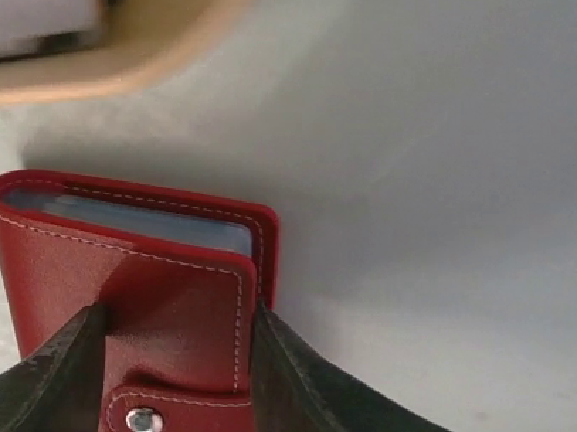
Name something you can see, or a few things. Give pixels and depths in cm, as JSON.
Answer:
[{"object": "card holder", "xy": [143, 264], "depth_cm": 13.6}]

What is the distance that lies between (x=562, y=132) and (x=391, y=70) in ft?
0.114

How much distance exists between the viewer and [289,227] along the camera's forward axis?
0.496ft

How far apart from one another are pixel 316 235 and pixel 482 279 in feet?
0.127

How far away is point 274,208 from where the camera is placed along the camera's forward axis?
0.490 ft

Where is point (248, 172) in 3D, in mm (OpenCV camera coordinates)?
(-10, -10, 146)

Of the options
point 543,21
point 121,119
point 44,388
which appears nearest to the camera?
point 44,388

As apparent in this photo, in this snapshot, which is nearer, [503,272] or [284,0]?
[284,0]

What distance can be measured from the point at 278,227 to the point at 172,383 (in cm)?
4.7

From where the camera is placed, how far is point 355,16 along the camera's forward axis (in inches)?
4.94

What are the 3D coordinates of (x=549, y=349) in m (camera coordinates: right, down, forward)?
(0.060, 0.032, 0.154)

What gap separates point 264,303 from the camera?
14.7cm

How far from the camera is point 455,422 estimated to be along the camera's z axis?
6.73 inches

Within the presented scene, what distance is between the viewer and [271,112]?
0.138 metres

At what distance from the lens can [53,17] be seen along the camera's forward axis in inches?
4.23

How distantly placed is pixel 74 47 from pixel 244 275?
58 millimetres

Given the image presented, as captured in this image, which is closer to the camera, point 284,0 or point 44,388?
point 44,388

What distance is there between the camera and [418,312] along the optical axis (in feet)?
0.512
